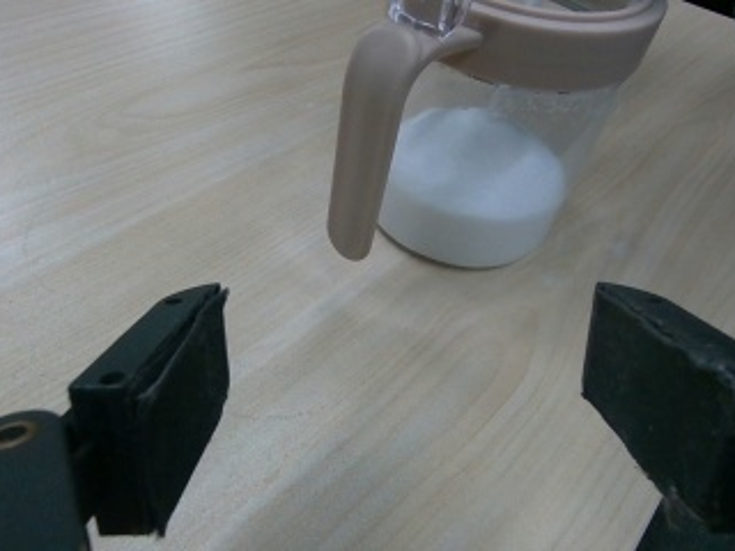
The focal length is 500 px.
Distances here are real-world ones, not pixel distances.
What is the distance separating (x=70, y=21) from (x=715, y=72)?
0.404 m

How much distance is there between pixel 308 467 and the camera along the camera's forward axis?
13.9 centimetres

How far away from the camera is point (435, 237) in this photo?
18.3 centimetres

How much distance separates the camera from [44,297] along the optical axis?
0.541 feet

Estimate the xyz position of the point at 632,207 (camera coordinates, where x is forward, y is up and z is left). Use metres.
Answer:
(0.228, 0.031, -0.122)

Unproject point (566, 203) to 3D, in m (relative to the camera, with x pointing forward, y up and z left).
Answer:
(0.225, 0.033, -0.090)

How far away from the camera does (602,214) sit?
0.730 ft

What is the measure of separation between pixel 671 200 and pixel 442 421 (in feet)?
0.548

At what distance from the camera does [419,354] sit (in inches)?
6.52

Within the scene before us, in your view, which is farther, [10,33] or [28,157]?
[10,33]

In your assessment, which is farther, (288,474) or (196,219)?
(196,219)

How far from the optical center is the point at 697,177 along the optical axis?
0.248 metres

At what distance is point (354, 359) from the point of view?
162mm

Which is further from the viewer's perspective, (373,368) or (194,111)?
(194,111)

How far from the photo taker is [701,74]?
324mm

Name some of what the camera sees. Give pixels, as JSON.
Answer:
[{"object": "clear plastic jug", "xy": [478, 173]}]

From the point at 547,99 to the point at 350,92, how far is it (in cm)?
5.8

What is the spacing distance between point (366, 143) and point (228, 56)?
0.191 meters
